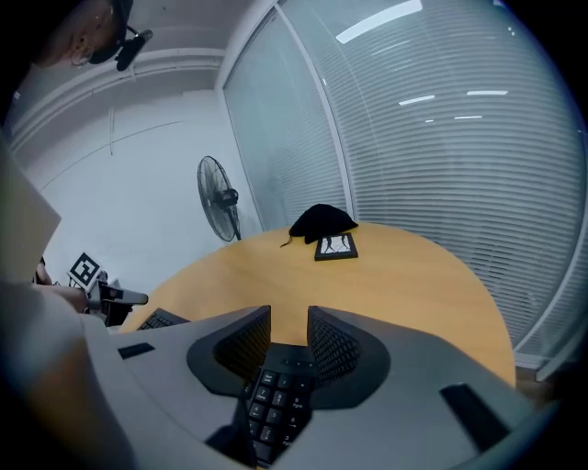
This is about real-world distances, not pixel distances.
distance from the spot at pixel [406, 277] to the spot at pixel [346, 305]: 5.0 inches
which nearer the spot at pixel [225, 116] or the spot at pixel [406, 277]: The spot at pixel [406, 277]
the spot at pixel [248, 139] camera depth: 41.1 inches
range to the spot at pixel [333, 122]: 20.6 inches
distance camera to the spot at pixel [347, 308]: 7.8 inches
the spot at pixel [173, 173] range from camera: 40.8 inches
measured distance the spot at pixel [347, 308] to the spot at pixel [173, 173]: 66.8 inches
